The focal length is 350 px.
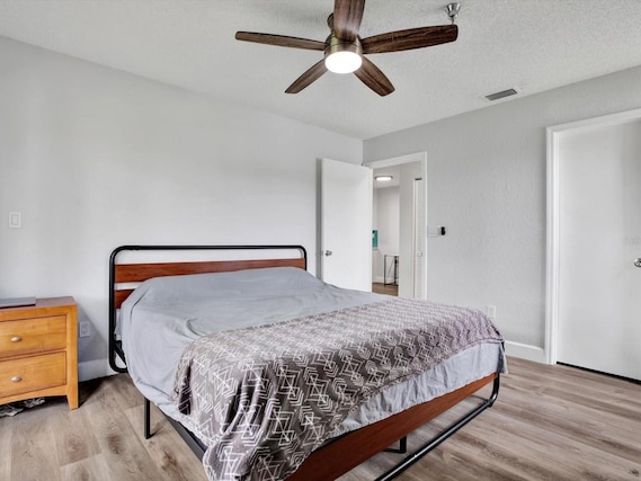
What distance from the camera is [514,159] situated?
355cm

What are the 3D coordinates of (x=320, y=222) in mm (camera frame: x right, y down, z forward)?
(-6, -219, 4242)

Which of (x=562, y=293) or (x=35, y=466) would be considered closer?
(x=35, y=466)

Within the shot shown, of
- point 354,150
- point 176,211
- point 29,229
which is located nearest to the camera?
point 29,229

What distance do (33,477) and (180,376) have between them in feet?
3.00

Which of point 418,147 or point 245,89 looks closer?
point 245,89

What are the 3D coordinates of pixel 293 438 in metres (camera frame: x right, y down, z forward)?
(-0.09, 0.68, 1.20)

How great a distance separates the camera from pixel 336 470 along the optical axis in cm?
141

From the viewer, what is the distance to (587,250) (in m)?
3.19

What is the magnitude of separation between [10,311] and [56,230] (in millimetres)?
714

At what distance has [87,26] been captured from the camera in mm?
2234

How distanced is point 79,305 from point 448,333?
8.76 feet

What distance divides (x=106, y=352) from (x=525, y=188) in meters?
4.03

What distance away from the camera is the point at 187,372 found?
4.77ft

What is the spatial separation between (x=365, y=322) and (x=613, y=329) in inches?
98.4

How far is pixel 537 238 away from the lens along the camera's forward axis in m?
3.39

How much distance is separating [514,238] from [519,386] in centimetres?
143

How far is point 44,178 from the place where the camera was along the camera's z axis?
8.13 feet

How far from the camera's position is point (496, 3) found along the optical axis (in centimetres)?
209

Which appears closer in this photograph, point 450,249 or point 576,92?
point 576,92

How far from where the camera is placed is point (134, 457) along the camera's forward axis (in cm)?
174

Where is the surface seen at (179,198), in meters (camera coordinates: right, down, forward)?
(-1.29, -0.38, 3.13)

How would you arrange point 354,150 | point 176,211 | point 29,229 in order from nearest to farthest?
point 29,229, point 176,211, point 354,150
